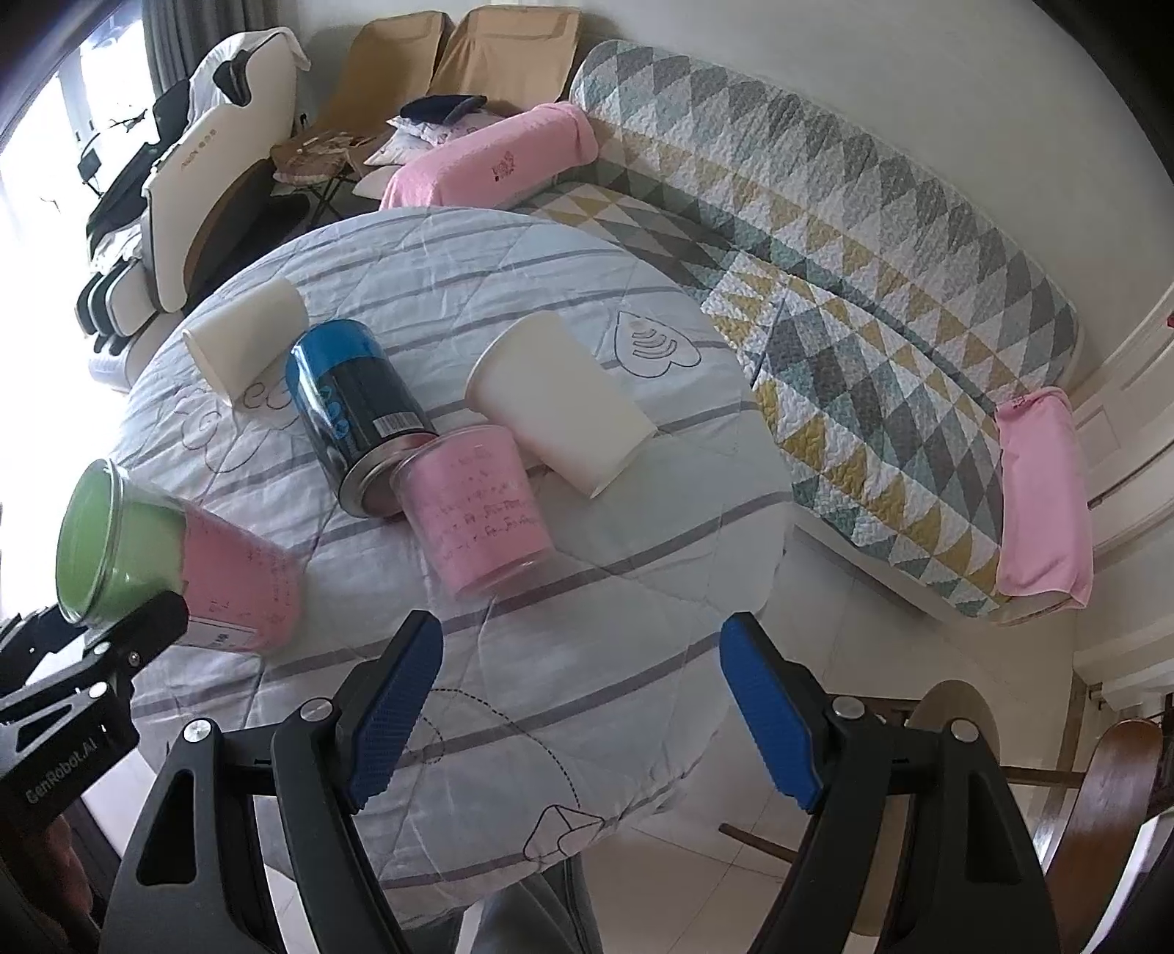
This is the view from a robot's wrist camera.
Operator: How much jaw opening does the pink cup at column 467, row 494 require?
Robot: 58 millimetres.
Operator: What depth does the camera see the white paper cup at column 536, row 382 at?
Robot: 219 millimetres.
